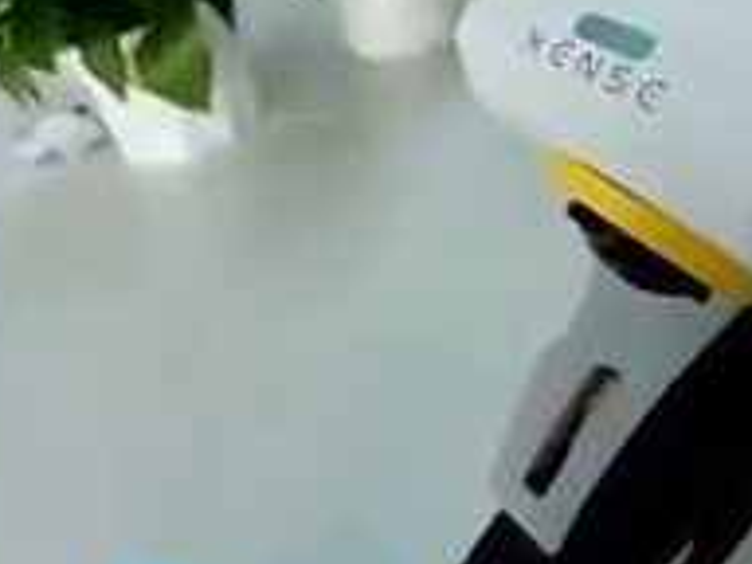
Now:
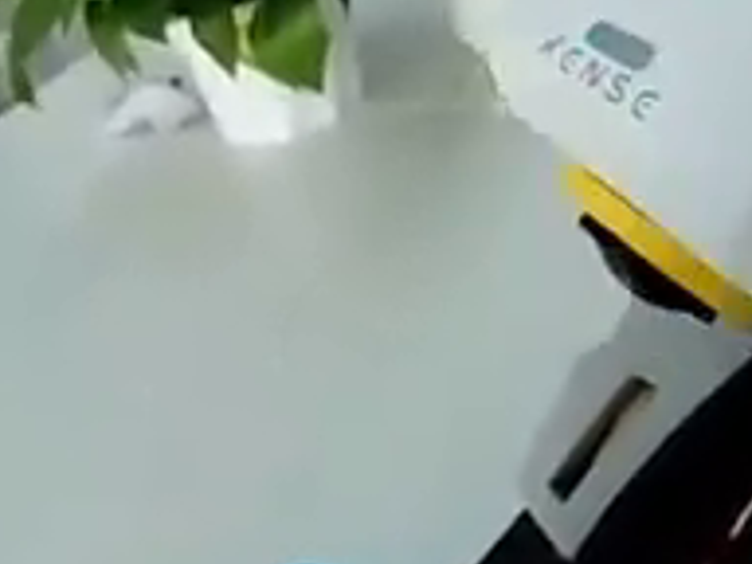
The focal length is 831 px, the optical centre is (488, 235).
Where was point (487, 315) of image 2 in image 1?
[368, 321]
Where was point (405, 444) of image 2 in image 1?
[288, 450]
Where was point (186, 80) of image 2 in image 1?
[90, 107]
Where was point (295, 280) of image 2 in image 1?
[190, 297]
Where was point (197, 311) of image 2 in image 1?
[99, 332]
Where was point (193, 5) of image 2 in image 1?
[82, 35]
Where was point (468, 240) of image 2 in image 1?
[352, 249]
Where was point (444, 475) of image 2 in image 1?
[324, 479]
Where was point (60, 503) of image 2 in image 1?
out of view
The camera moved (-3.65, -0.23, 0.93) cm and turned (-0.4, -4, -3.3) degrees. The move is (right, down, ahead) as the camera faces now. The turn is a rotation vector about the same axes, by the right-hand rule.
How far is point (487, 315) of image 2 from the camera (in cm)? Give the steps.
Same point in image 1: (368, 321)
Lens distortion: small
With the camera's turn undone = (368, 321) rotated by (0.4, 4, 3.3) degrees = (422, 309)
Disparity in x = 422 - 487 = -65 px
Pixels from centre = 422 - 488 = -66 px
Depth = (focal length * move right - pixels from centre * move ahead) / disparity = (831 * (-3.65) - (-66) * 0.93) / (-65) = (-3033.15 - (-61.38)) / (-65) = -2971.77 / (-65) = 45.7 cm
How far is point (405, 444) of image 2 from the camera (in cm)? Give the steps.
Same point in image 1: (288, 450)
Lens distortion: too large to triangulate
Estimated depth ~ 38.4 cm
